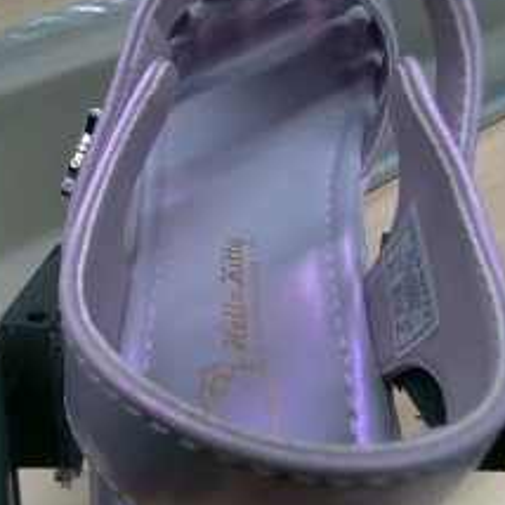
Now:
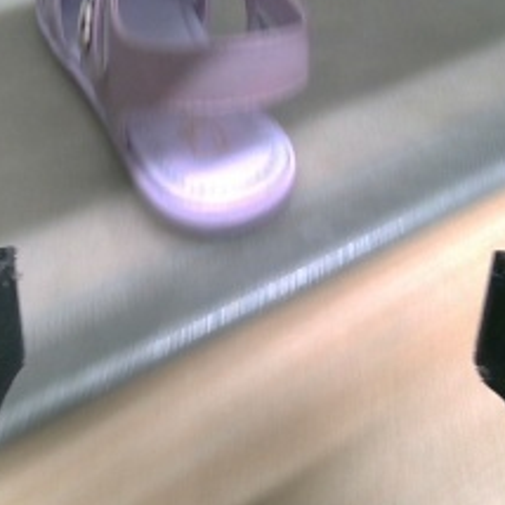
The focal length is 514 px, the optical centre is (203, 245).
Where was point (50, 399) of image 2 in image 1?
hidden
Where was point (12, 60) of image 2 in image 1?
[80, 105]
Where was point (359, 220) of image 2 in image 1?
hidden
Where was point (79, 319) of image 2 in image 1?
hidden
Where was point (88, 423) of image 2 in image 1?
hidden
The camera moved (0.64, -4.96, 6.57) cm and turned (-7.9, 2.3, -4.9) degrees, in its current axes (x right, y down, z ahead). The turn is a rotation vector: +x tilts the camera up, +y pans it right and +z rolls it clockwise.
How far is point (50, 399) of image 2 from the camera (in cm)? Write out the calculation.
In image 1: hidden, so can't triangulate
Estimated depth ≈ 13.4 cm
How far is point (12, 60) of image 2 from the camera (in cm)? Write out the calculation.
In image 1: (80, 105)
Lens distortion: small
With the camera's turn undone = (80, 105) rotated by (7.9, -2.3, 4.9) degrees = (67, 12)
Shift in x = 67 − 12 = 55 px
Pixels from centre = 67 − 203 = -136 px
Depth = (focal length × move right − pixels from centre × move ahead) ÷ shift = (514 × 0.64 − (-136) × 6.57) ÷ 55 = (328.96 − (-893.52)) ÷ 55 = 1222.48 ÷ 55 = 22.2 cm
